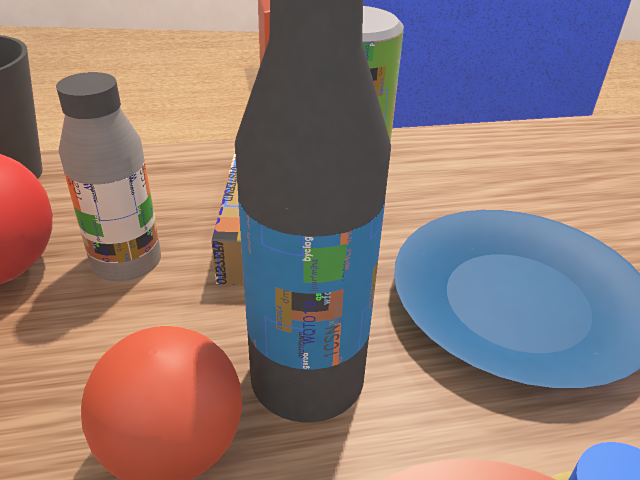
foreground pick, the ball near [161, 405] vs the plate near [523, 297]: The ball.
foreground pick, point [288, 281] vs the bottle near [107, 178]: Point [288, 281].
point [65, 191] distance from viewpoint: 44.0 cm.
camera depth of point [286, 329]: 25.0 cm.
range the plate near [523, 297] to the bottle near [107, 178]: 25.1 cm.
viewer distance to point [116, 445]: 22.4 cm.
